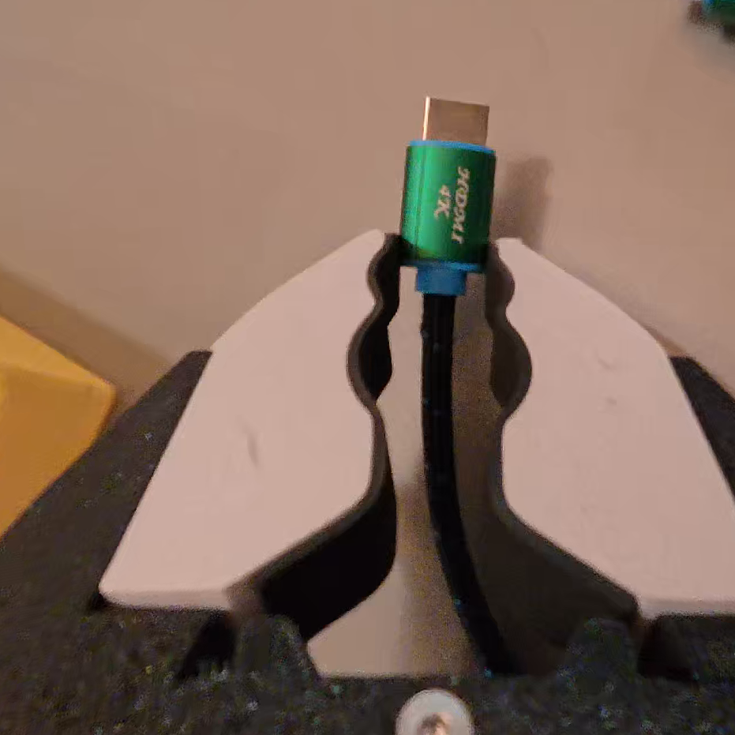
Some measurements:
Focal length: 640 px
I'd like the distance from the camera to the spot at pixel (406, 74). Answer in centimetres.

It's roughly 17.1 cm from the lens.

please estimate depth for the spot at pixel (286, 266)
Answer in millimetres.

Approximately 182 mm.

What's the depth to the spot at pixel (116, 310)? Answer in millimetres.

I'd estimate 209 mm.

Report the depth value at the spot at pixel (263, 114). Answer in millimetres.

Close to 193 mm.

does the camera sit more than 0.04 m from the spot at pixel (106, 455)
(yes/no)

Yes.

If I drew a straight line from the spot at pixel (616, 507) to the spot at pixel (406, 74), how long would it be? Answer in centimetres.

It's about 14.2 cm.

